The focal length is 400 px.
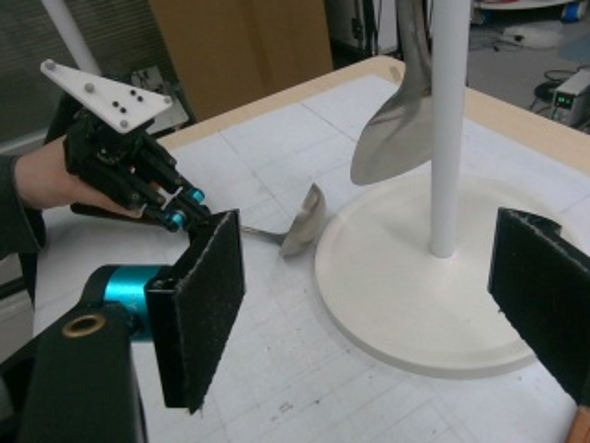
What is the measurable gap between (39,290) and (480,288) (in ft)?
1.315

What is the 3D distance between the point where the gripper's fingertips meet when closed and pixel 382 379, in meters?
0.182

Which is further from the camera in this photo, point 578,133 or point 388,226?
point 578,133

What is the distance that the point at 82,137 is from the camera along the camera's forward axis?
0.359 metres

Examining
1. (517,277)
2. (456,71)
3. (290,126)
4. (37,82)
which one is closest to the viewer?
(517,277)

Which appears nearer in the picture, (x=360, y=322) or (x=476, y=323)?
(x=476, y=323)

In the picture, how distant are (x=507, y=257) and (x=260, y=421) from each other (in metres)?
0.216

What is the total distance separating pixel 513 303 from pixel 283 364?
8.61 inches

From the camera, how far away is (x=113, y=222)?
0.469m

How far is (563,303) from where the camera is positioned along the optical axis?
0.073 metres

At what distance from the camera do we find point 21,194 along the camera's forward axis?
0.391 metres

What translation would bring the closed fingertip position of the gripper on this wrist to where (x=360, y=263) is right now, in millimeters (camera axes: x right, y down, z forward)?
(36, 28, 215)

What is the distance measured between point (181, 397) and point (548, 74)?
91.44 inches

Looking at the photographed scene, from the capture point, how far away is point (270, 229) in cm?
40.0

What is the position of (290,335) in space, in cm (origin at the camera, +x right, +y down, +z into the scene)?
(-0.3, 8.5, 30.3)

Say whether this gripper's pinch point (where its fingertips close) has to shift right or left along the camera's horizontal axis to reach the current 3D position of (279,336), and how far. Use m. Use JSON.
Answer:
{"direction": "left", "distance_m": 0.029}

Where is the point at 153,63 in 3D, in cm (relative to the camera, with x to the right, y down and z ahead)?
(-81.5, -91.9, 239.3)

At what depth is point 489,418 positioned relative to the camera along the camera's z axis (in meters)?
0.226

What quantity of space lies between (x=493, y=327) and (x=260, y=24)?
6.012 ft

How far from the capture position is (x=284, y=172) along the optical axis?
0.470 meters

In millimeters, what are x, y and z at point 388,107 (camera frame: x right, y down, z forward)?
(62, -75, 259)

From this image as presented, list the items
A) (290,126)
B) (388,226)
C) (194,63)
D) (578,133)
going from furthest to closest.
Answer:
1. (194,63)
2. (290,126)
3. (578,133)
4. (388,226)

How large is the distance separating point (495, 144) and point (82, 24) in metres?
2.382

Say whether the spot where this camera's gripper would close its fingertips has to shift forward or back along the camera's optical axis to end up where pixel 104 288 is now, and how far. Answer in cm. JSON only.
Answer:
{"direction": "back", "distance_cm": 3.4}

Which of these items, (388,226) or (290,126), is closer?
(388,226)

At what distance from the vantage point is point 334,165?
461mm

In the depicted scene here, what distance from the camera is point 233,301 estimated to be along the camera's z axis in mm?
98
